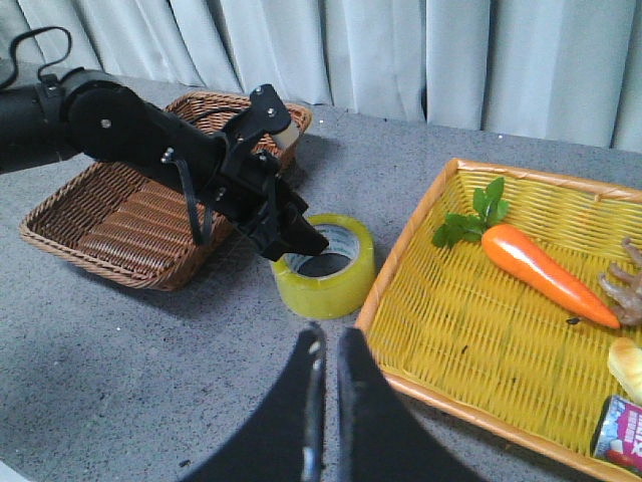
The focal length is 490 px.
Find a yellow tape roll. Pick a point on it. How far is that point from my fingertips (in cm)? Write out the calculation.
Where the fingertips would meet: at (327, 364), depth ≈ 11.7 cm
Yellow tape roll: at (333, 295), depth ≈ 49.0 cm
Forward = object depth - fingertip depth = 49.0 - 11.7 = 37.3 cm
Right of the fingertips ≈ 0.8 cm
Down from the fingertips ≈ 3.3 cm
Total distance = sqrt(forward^2 + right^2 + down^2) = sqrt(37.3^2 + 0.8^2 + 3.3^2) = 37.5 cm
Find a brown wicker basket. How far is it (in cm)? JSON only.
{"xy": [112, 221], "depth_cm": 65.4}
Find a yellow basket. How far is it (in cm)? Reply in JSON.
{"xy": [466, 340], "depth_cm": 45.7}
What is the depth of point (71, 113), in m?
0.331
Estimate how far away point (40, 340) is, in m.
0.541
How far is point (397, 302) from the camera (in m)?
0.458
